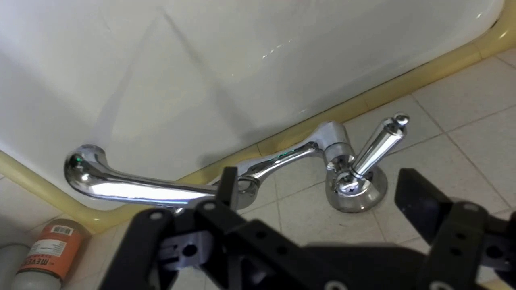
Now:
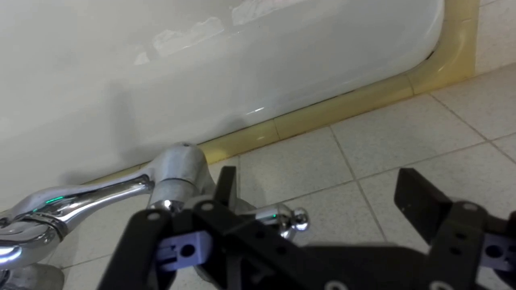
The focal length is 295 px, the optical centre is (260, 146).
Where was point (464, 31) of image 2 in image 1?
out of view
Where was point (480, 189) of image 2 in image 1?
out of view
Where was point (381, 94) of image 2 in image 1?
[453, 62]
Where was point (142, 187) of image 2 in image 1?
[311, 150]
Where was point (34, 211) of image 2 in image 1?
[244, 174]
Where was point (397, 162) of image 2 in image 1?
[478, 115]
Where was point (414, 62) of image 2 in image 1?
[480, 31]
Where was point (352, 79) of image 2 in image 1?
[426, 52]
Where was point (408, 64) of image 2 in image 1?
[474, 34]
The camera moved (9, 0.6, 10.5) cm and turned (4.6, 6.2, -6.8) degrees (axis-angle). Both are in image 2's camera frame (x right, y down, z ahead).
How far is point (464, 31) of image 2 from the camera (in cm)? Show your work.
Match in image 1: out of view, so can't triangulate
Depth by eye: about 28.8 cm
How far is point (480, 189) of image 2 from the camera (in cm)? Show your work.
Match in image 1: out of view, so can't triangulate
Depth by eye: about 21.0 cm
